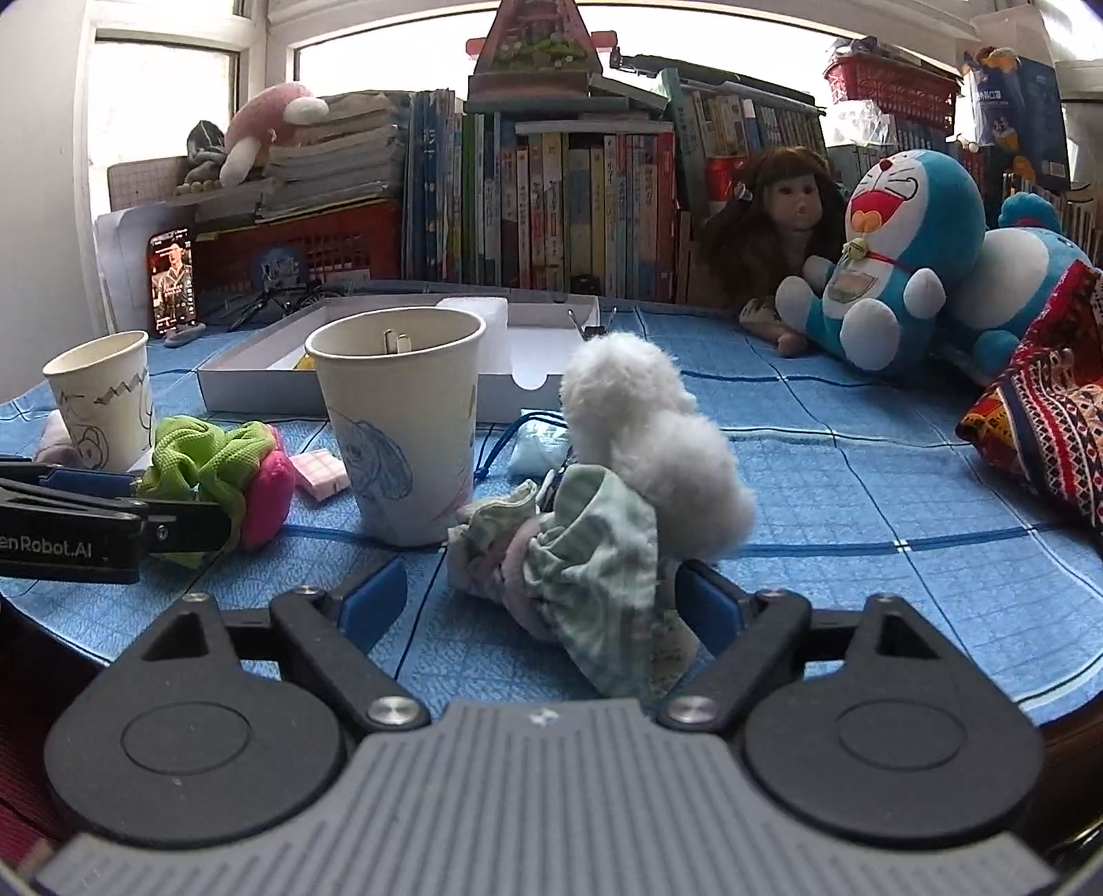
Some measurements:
In a mirrored copy of this image, which would be further left, the dog-drawing cup or the white fluffy toy?
Answer:
the white fluffy toy
Suppose the white fluffy toy leans over sideways onto the dog-drawing cup. Which side of the white fluffy toy should be propped, left or right, camera's view?
Answer:
left
